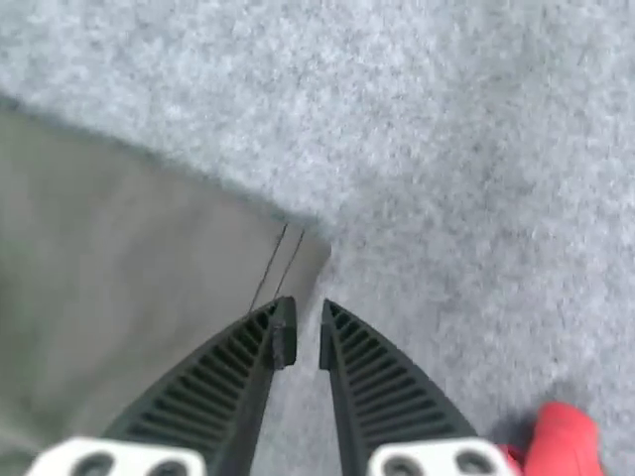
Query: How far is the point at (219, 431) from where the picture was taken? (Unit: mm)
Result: ~82 mm
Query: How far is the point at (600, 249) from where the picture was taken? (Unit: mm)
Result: ~218 mm
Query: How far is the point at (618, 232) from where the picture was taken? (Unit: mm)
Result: ~220 mm
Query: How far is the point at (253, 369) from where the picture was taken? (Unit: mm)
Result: ~102 mm
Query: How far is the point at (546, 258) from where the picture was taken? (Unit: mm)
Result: ~212 mm
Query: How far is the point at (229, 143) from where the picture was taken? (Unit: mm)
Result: ~170 mm
